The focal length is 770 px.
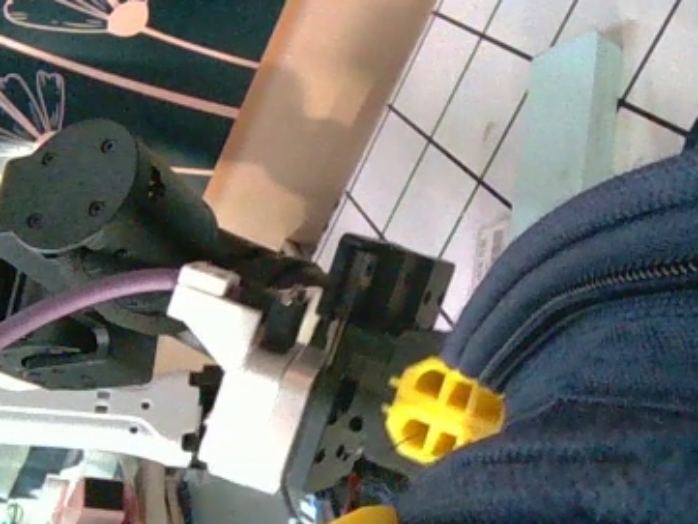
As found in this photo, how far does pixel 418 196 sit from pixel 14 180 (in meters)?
0.418

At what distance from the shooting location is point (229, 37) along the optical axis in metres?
0.782

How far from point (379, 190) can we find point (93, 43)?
0.307 meters

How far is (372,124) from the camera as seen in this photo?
792 mm

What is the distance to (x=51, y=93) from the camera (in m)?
0.754

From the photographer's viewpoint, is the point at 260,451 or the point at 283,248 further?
the point at 283,248

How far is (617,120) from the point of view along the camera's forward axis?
484mm

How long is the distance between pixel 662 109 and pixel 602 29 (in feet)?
0.312

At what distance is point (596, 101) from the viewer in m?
0.481

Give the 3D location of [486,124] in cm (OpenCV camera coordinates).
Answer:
(11.1, -11.1, 61.3)

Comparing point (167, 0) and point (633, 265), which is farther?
point (167, 0)

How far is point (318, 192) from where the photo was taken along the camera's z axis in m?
0.889

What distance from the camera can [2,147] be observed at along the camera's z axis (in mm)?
763

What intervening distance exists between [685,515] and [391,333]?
248mm

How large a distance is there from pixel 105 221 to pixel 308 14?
0.575 metres

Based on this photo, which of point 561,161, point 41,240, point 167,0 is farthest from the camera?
point 167,0

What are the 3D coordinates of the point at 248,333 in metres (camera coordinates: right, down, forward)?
(-0.031, 0.022, 0.238)

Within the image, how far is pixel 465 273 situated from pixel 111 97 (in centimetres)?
41.3

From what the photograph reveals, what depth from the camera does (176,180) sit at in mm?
303

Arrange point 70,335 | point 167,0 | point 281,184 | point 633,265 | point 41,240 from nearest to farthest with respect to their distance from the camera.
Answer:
point 633,265 < point 41,240 < point 70,335 < point 167,0 < point 281,184

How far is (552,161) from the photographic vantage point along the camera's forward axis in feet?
1.624

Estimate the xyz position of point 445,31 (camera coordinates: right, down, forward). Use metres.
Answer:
(0.091, -0.215, 0.709)

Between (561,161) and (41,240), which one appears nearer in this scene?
(41,240)
